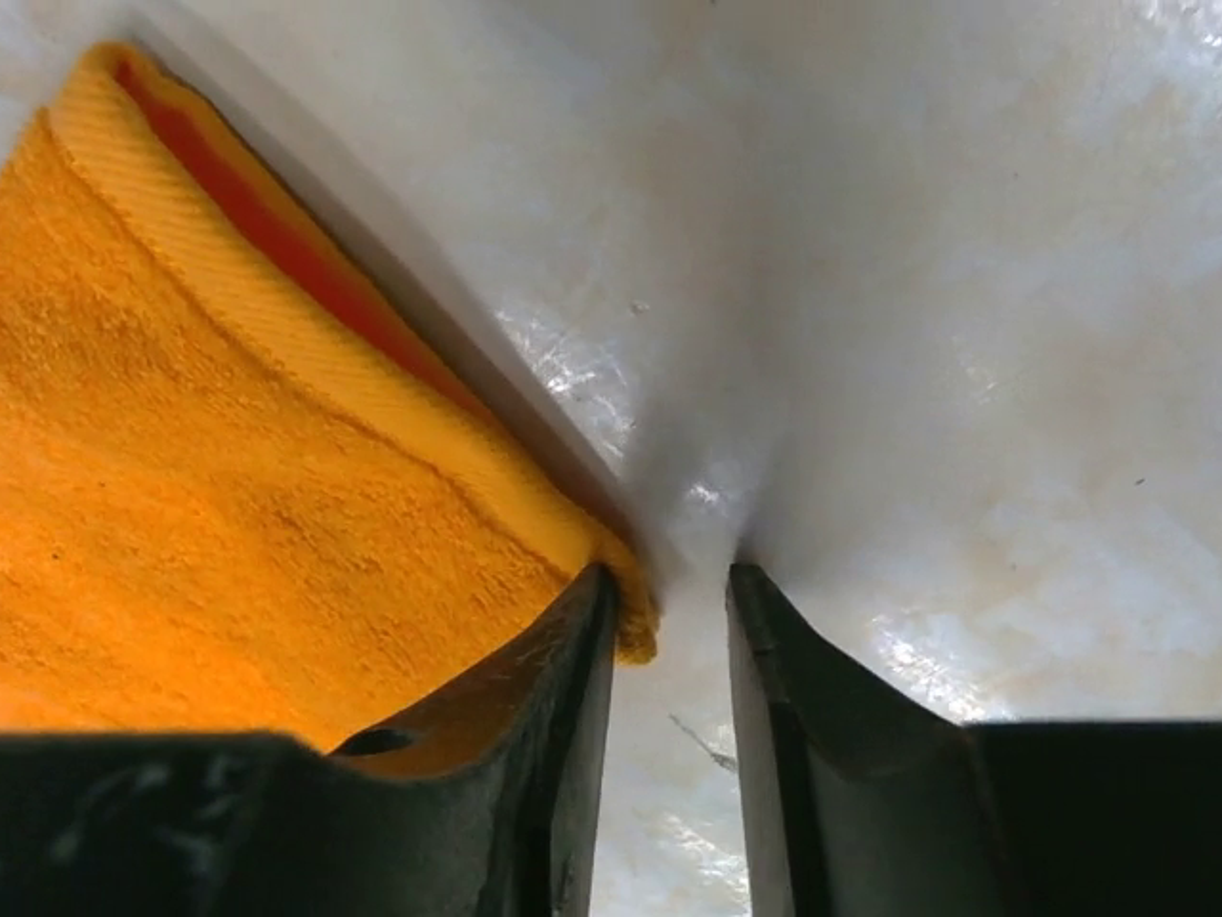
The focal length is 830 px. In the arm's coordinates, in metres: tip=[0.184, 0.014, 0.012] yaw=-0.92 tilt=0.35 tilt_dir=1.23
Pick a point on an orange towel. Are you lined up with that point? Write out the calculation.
Orange towel: pixel (228, 533)
Spot straight below the gripper: (679, 566)
Offset right in the image ≈ -0.086 m
Offset up in the image ≈ 0.000 m
Image right, in the arm's axes = (cos(yaw), sin(yaw)) = (cos(-0.92), sin(-0.92)) = (0.606, -0.796)
Image up, in the arm's axes = (-sin(yaw), cos(yaw)) = (0.796, 0.606)
Move = offset right * image right + offset up * image up = -0.086 * (0.606, -0.796) + 0.000 * (0.796, 0.606) = (-0.052, 0.068) m
Target = tip + move = (0.184, 0.014) + (-0.052, 0.068) = (0.132, 0.082) m
Length of the move = sqrt((-0.052)^2 + 0.068^2) = 0.086 m
Lined up (within 0.02 m)? 0.086 >= 0.02, so no
